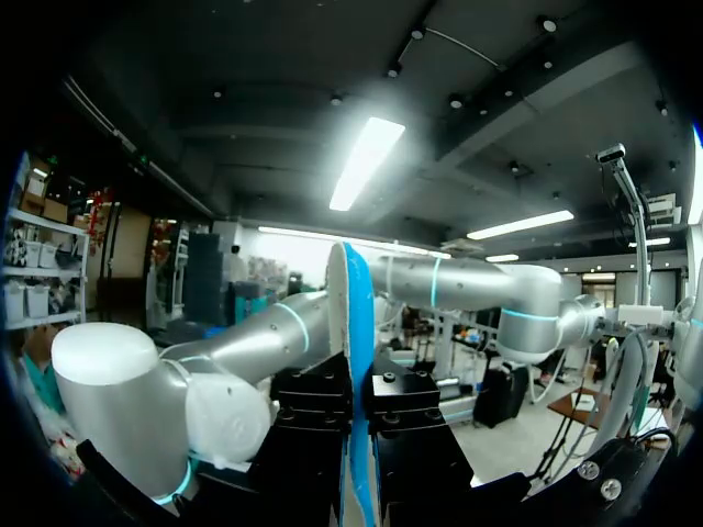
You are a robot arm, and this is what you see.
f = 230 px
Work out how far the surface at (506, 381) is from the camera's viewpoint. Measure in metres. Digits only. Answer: 1.60
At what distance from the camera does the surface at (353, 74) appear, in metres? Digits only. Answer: 1.62
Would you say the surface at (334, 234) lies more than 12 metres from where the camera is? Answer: No.
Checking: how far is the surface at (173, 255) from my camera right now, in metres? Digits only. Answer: 3.02
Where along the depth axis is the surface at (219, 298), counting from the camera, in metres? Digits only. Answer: 1.51
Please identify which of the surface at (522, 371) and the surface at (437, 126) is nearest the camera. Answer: surface at (522, 371)
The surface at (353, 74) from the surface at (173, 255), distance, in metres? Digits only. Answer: 3.83
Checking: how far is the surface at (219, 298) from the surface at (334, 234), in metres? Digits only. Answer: 3.92
